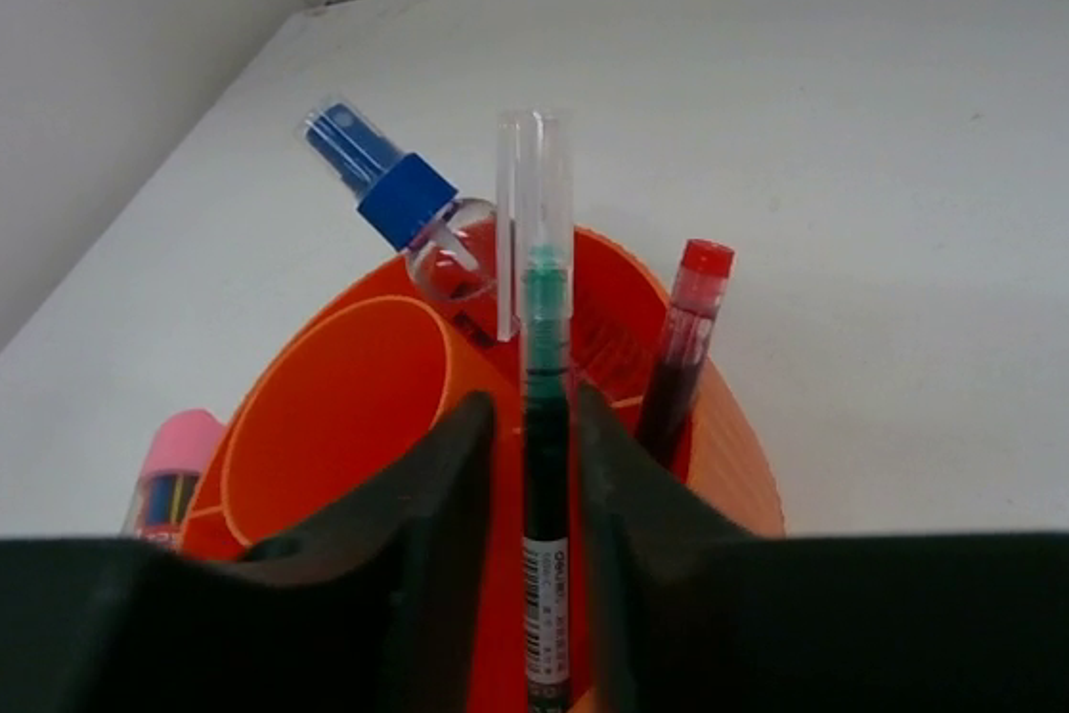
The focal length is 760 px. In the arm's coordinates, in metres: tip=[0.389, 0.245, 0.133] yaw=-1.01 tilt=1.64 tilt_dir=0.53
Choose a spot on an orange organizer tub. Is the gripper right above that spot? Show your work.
Orange organizer tub: at (377, 366)
Spot straight below the gripper: (711, 594)
Error right in the image ≈ -0.042 m
Error up in the image ≈ 0.024 m
Image right, in the arm's axes = (cos(yaw), sin(yaw)) = (cos(-1.01), sin(-1.01)) = (0.532, -0.847)
Image up, in the arm's axes = (-sin(yaw), cos(yaw)) = (0.847, 0.532)
Move = error right × image right + error up × image up = -0.042 × (0.532, -0.847) + 0.024 × (0.847, 0.532) = (-0.002, 0.048) m
Target = tip + move = (0.389, 0.245) + (-0.002, 0.048) = (0.387, 0.293) m
Distance to move = √((-0.002)² + 0.048²) = 0.048 m
Lined up (within 0.02 m)? 0.048 ≥ 0.02, so no
